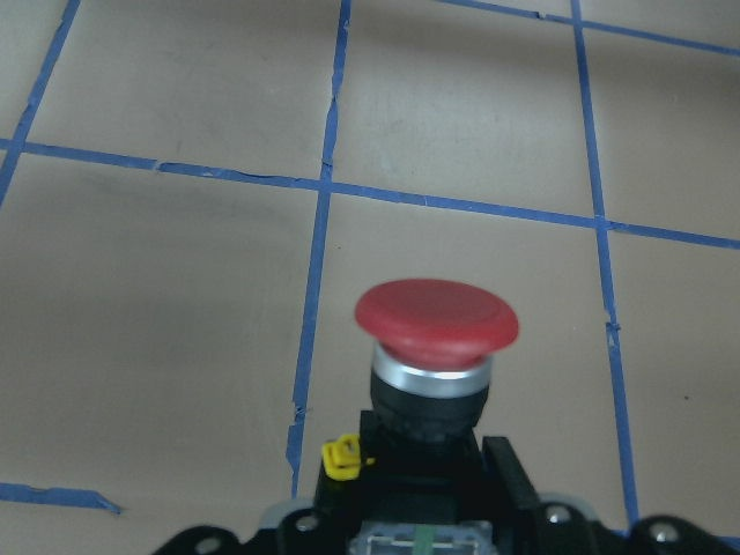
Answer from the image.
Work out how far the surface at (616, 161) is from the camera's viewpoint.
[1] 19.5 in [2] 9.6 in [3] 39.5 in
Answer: 1
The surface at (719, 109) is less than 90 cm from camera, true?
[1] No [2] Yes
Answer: 2
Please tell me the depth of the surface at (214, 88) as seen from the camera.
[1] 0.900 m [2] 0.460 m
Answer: 2
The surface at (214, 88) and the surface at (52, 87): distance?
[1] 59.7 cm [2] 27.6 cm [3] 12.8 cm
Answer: 3
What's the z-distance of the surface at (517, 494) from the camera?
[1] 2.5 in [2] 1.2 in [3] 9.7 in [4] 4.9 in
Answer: 4
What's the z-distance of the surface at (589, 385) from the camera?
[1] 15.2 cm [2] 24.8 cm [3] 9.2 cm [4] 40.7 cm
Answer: 4
